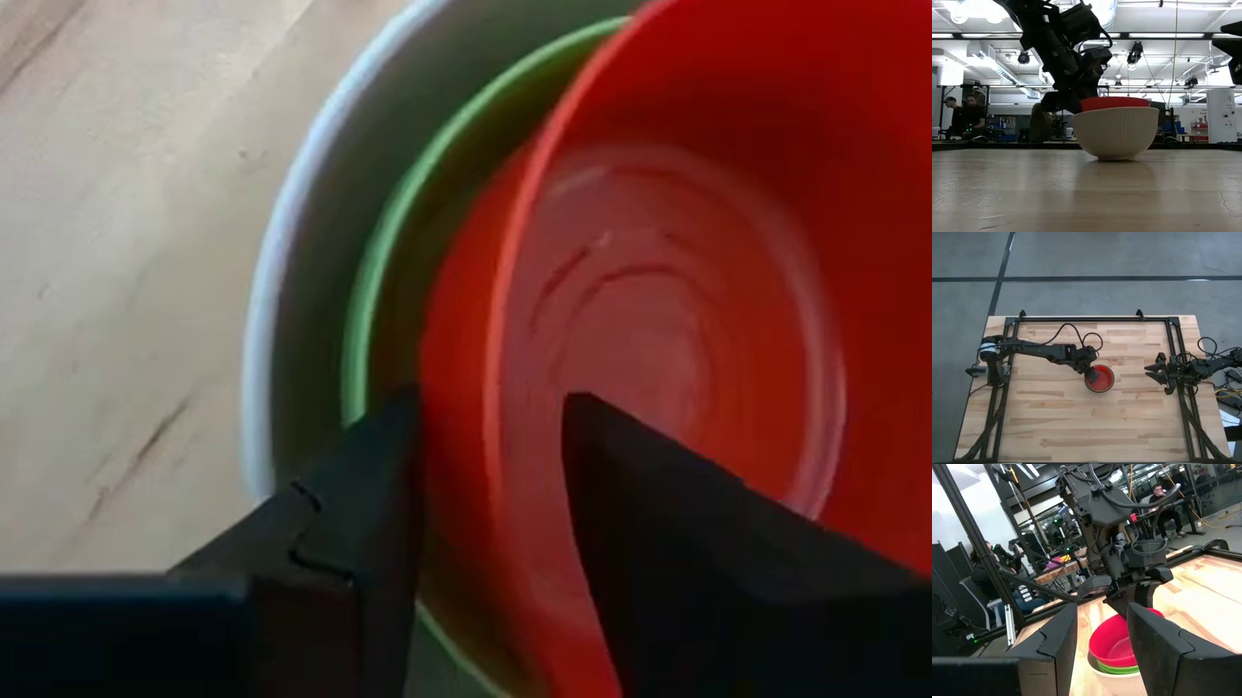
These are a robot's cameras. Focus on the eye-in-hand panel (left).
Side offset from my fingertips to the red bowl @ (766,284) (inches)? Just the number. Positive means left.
-2.4
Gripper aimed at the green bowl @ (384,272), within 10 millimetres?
nope
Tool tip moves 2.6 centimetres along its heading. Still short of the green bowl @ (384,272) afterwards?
nope
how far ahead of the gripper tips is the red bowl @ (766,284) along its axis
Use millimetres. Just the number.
48
